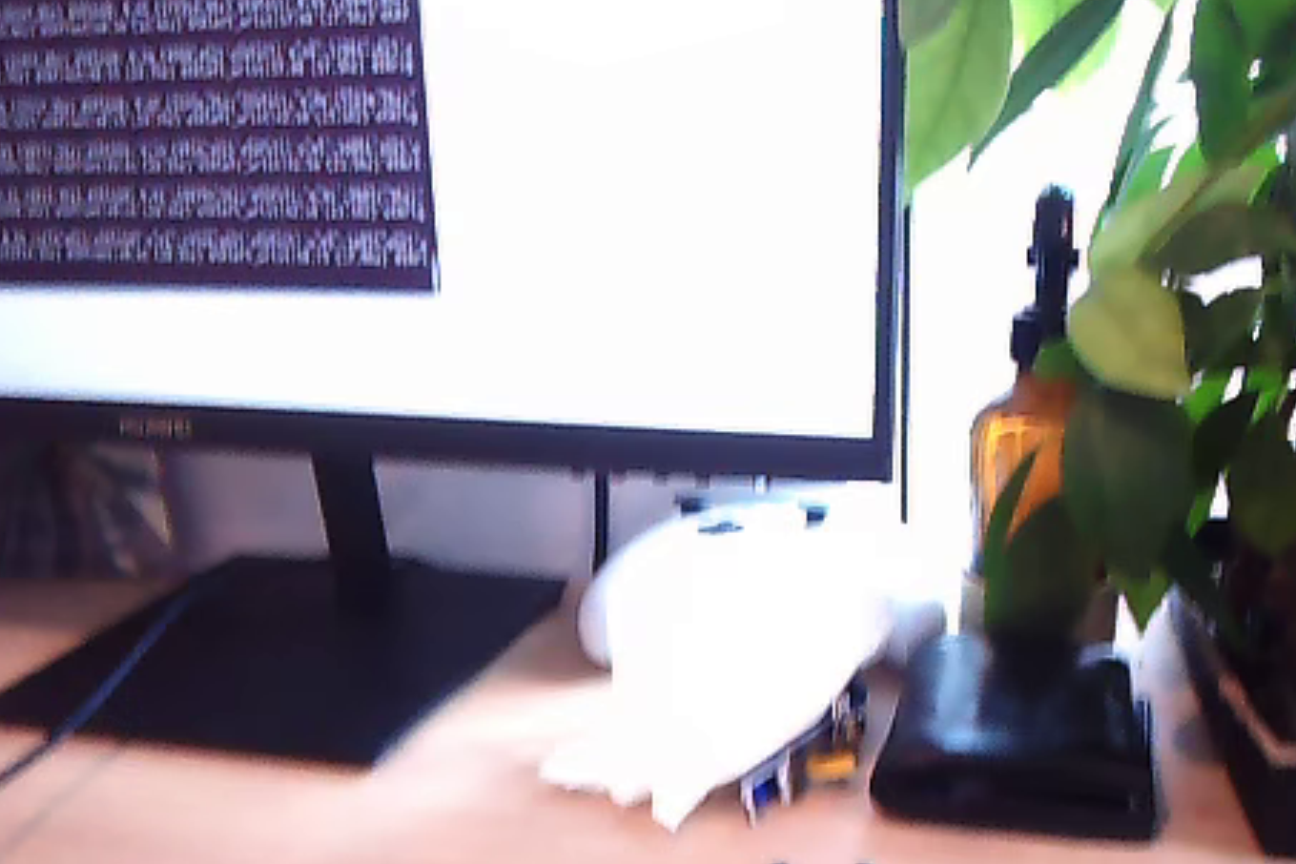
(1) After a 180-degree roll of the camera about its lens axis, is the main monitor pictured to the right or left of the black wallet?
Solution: right
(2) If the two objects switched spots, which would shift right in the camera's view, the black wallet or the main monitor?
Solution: the main monitor
